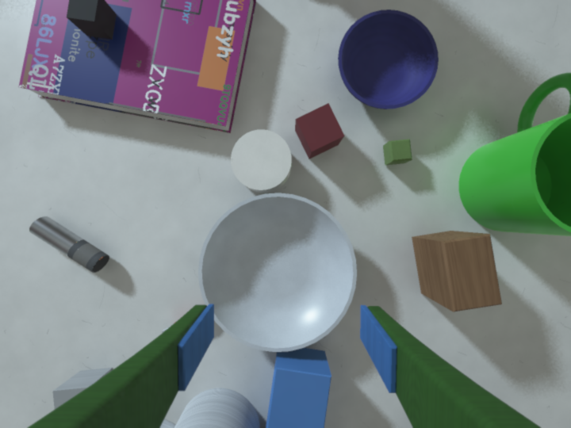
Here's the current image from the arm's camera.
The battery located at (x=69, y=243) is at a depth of 240 millimeters.
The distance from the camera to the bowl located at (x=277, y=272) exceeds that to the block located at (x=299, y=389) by 39 millimeters.
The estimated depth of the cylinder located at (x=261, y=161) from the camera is 232 millimeters.
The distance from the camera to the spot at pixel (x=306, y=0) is 257 millimeters.
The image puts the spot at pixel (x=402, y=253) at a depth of 254 millimeters.
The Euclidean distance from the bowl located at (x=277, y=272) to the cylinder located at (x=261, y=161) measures 98 millimeters.
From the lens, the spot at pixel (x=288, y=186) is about 256 millimeters away.
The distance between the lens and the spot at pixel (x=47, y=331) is 257 millimeters.
